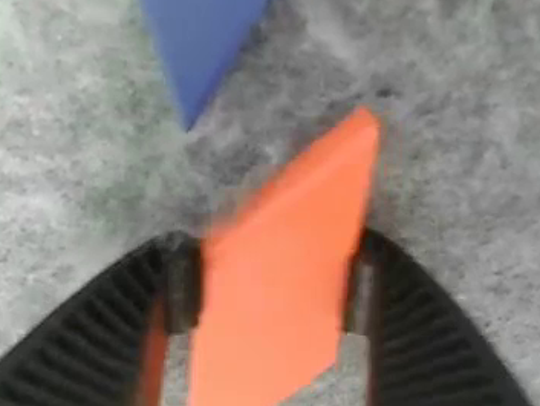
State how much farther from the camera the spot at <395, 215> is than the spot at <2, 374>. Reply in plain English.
I'd say 0.027 metres.
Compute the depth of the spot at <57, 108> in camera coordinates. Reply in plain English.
Around 0.108 metres.
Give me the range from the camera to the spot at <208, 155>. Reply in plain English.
It's 0.111 metres away.
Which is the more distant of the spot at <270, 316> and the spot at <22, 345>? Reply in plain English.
The spot at <270, 316> is the farther one.
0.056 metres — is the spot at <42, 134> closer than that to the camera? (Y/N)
N
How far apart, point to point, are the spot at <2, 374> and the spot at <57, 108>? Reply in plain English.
roughly 0.040 metres
